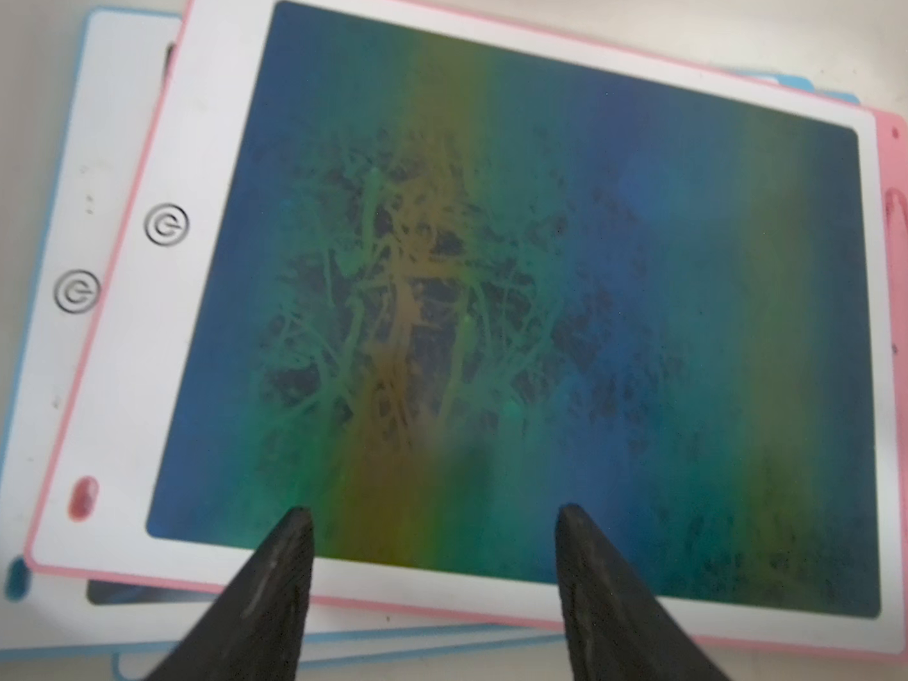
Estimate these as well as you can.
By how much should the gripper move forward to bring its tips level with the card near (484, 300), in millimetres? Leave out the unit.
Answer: 59
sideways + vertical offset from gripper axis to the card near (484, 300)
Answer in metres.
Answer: right 0.015, then up 0.022
